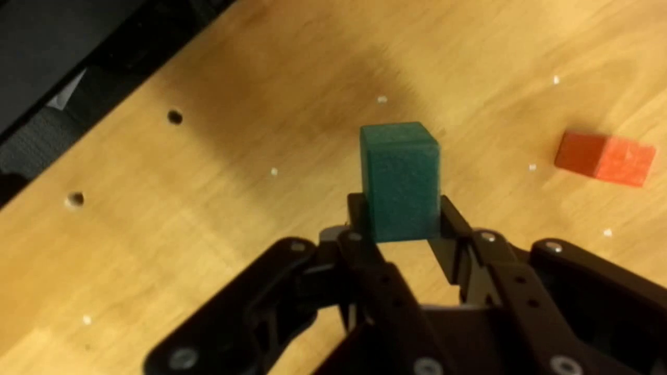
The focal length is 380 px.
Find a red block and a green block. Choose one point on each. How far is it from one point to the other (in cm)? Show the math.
Red block: pixel (612, 159), depth ≈ 23.3 cm
Green block: pixel (399, 145), depth ≈ 14.2 cm
Gap in the image plane ≈ 14.5 cm
Depth gap = 23.3 − 14.2 = 9.1 cm
Distance = √(gap in the image plane² + depth gap²) = √(14.5² + 9.1²) = 17.1 cm
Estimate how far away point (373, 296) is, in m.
0.090
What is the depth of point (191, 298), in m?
0.263
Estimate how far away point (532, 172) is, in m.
0.271
